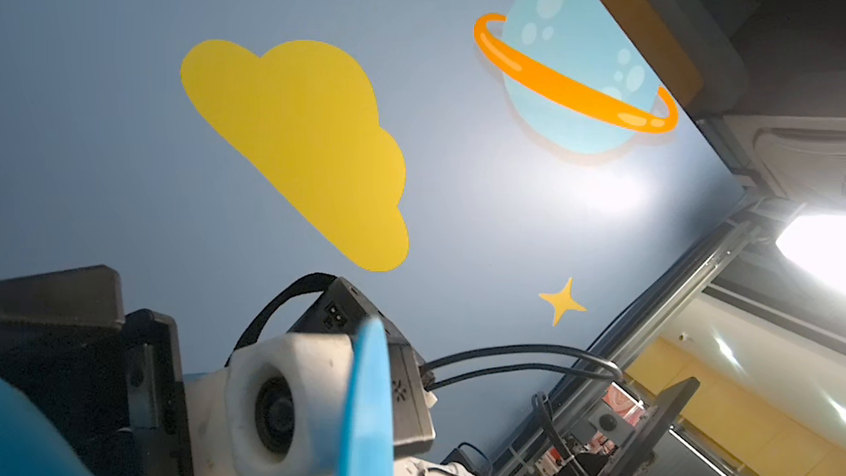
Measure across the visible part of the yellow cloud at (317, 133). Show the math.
Real span ≈ 16.7 cm
Edge pixels: (271, 182), (368, 81)
Span in the image = √((368 − 271)² + (182 − 81)²) = 140 px
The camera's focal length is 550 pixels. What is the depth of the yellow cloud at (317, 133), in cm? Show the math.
Depth = focal length × real span ÷ span in the image = 550 × 16.7 ÷ 140 = 65.6 cm
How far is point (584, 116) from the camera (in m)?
0.718
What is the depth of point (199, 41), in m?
0.635
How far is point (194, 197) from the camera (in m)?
0.684
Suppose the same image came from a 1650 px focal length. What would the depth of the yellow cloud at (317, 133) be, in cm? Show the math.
Depth = focal length × real span ÷ span in the image = 1650 × 16.7 ÷ 140 = 196.8 cm
